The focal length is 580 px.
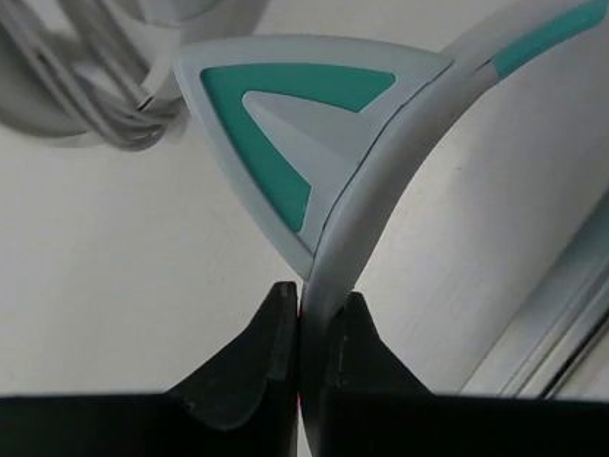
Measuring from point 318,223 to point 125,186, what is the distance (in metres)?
0.291

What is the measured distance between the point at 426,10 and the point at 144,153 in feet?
0.638

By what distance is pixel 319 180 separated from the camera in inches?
4.69

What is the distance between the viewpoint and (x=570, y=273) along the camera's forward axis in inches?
11.93

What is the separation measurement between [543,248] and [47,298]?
33.8 cm

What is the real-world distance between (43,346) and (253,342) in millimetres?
383

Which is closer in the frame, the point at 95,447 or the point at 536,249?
the point at 95,447

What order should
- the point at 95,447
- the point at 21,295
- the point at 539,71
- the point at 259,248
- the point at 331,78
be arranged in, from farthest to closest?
the point at 21,295, the point at 259,248, the point at 539,71, the point at 331,78, the point at 95,447

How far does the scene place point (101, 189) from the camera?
391 mm

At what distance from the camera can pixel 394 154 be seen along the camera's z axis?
0.373 feet

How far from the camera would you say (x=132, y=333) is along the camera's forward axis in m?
0.404

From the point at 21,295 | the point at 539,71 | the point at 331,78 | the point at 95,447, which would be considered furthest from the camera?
the point at 21,295

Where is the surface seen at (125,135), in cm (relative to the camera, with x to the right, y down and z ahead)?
(-10.0, -5.2, 33.0)

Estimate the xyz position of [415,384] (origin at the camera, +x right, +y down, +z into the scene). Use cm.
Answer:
(1.6, 2.3, 8.3)

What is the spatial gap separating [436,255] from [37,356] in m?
0.305

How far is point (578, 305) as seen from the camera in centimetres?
30.4

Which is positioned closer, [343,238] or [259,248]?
[343,238]

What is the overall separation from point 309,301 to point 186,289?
0.273m

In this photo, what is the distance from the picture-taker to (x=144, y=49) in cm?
35.5

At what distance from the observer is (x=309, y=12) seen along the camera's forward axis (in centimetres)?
32.5

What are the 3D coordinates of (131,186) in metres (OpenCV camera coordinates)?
(-0.113, -0.027, 0.384)

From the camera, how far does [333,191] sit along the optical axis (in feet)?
0.391

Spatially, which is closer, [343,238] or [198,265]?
[343,238]
